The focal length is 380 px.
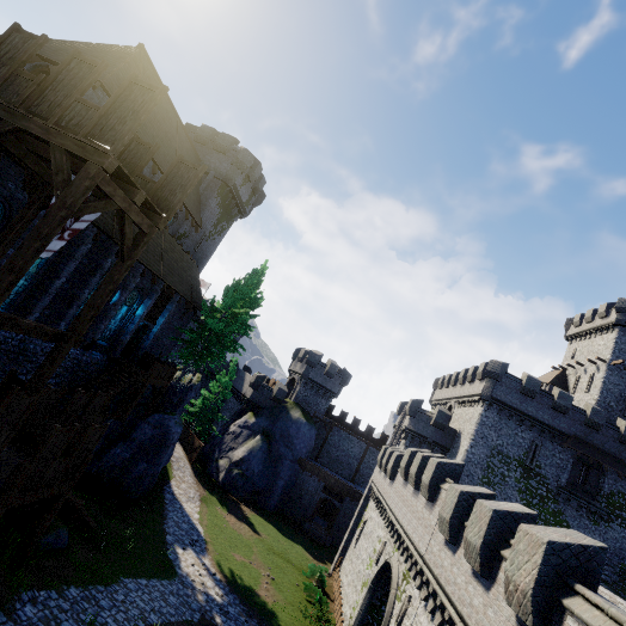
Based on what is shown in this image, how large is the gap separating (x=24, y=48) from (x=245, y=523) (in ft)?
117

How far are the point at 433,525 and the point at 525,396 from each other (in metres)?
24.8

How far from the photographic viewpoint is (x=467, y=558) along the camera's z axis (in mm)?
12560

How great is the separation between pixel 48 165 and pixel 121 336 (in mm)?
14897

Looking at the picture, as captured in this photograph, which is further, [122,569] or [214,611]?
[214,611]

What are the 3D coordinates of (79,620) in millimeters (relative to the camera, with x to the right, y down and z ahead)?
(-8101, 10570, 13902)

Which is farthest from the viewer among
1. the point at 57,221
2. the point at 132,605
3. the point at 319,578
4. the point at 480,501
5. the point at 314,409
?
the point at 314,409

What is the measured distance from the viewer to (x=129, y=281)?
896 inches

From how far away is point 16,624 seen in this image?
11.7 metres

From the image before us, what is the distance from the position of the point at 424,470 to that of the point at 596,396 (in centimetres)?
3273

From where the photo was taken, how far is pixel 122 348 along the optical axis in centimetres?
2519

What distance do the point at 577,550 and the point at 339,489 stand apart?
37.2m

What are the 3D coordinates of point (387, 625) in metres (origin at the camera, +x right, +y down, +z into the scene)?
(3.32, 13.95, 18.29)

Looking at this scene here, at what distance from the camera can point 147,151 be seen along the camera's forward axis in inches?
484

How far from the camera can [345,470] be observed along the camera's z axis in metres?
50.4

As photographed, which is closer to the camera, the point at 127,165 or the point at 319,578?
the point at 127,165

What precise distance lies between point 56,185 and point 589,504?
145 ft

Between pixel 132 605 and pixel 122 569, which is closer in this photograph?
pixel 132 605

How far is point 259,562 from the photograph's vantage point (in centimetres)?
2949

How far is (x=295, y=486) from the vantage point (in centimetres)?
4364

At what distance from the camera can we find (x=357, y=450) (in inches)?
2005

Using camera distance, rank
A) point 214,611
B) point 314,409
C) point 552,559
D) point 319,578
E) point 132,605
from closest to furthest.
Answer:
point 552,559 → point 132,605 → point 214,611 → point 319,578 → point 314,409

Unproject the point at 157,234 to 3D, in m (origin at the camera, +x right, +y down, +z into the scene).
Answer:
(-10.38, -5.26, 24.90)
